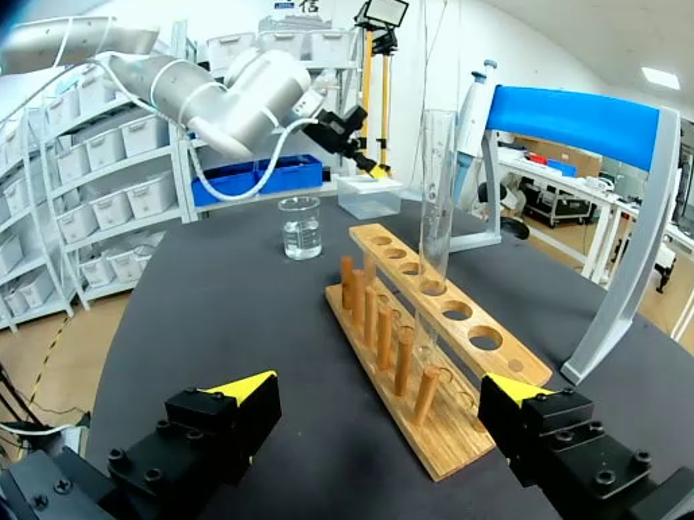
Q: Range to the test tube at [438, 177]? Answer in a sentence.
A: That's 15.8 cm.
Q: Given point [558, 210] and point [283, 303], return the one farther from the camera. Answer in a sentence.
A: Point [558, 210], it's more distant.
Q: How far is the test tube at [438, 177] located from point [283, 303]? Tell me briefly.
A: About 24.3 cm apart.
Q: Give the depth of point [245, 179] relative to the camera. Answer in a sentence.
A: The depth is 162.0 cm.
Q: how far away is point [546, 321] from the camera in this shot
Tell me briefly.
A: Estimated at 27.0 cm.
